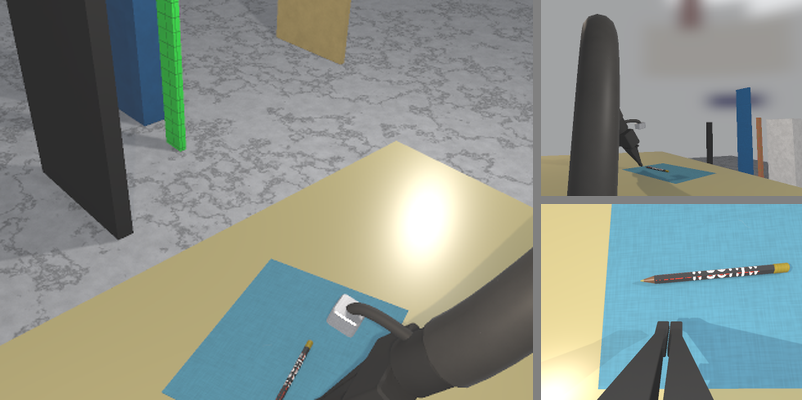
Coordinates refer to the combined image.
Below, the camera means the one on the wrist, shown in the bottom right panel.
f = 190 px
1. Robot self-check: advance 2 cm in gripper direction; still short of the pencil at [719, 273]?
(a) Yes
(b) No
(a)
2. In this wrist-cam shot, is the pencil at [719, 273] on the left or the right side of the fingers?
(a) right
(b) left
(a)
